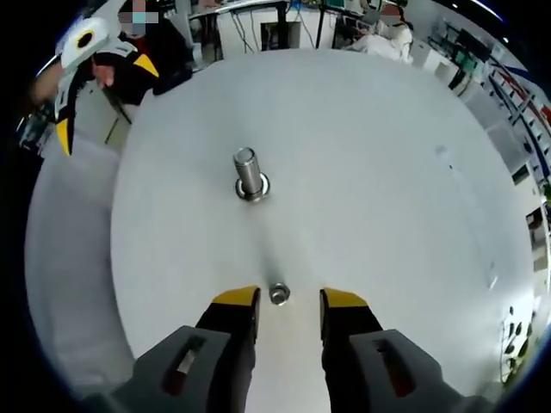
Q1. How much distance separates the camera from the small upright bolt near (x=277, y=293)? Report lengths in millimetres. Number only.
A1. 159

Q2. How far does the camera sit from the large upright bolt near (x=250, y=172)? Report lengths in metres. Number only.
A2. 0.150

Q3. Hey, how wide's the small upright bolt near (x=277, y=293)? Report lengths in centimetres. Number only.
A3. 2.0

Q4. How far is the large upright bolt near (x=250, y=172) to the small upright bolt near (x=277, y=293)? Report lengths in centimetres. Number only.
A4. 11.2

